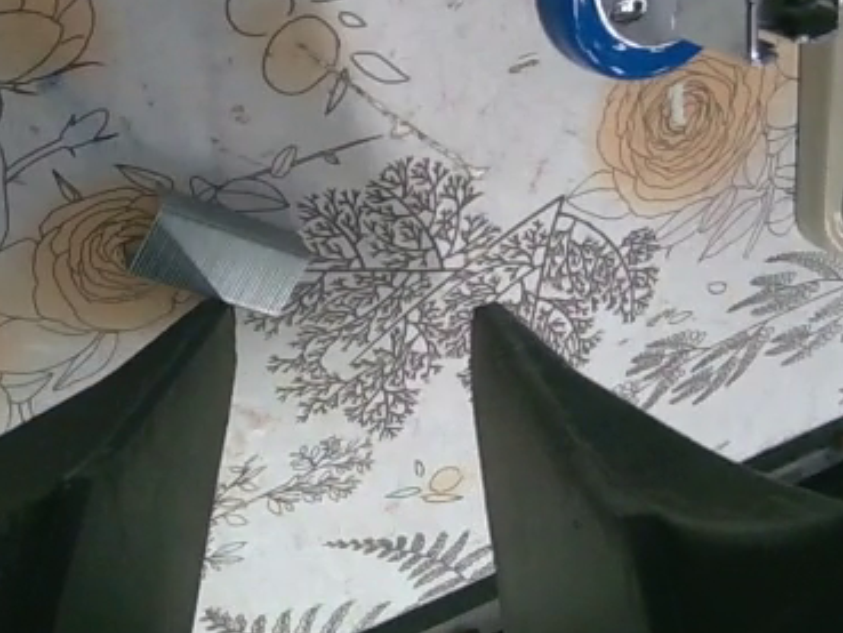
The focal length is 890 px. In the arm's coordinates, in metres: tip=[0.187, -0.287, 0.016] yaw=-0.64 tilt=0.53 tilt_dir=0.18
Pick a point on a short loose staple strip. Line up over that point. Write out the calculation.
Short loose staple strip: at (218, 259)
Going straight down, the gripper lands at: (329, 291)
Gap right in the image ~ -0.019 m
Gap up in the image ~ 0.013 m
Image right, in the arm's axes = (cos(yaw), sin(yaw)) = (cos(-0.64), sin(-0.64)) = (0.802, -0.597)
Image up, in the arm's axes = (-sin(yaw), cos(yaw)) = (0.597, 0.802)
Move = gap right * image right + gap up * image up = -0.019 * (0.802, -0.597) + 0.013 * (0.597, 0.802) = (-0.007, 0.022) m
New position = tip + move = (0.187, -0.287) + (-0.007, 0.022) = (0.180, -0.265) m
Length of the move = sqrt((-0.007)**2 + 0.022**2) = 0.023 m
Lined up before moving (within 0.02 m)? 0.023 >= 0.02, so no
